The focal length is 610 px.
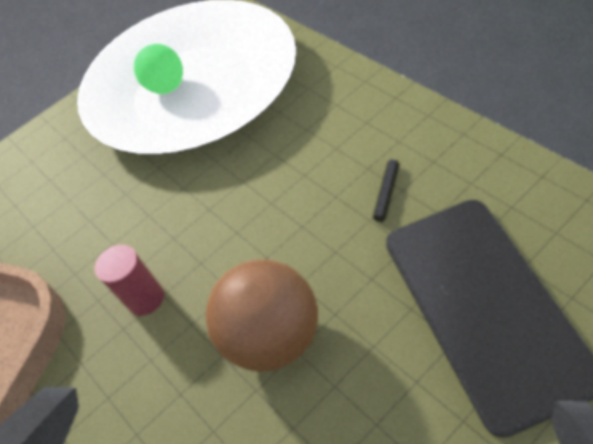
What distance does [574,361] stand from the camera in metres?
0.329

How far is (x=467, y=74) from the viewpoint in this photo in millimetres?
1387

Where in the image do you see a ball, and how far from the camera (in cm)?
(261, 315), 32.8 cm

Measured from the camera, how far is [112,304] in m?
0.432

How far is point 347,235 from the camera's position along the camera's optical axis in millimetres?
424

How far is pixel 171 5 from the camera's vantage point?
181.0 cm

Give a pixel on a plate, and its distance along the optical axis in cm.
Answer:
(211,87), 54.7 cm

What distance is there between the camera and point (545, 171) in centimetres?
42.1

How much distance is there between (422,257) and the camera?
1.282 ft

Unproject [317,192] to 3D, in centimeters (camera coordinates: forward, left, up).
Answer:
(45.4, -1.6, 2.2)

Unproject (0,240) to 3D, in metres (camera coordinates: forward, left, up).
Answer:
(0.494, 0.234, -0.015)

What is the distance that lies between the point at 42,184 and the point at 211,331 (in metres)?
0.261

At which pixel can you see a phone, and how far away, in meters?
(493, 318), 0.355 meters

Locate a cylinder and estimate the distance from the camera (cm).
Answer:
[130, 280], 39.0 cm

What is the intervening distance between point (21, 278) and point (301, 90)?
26.7 cm

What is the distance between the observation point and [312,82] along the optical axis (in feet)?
1.737
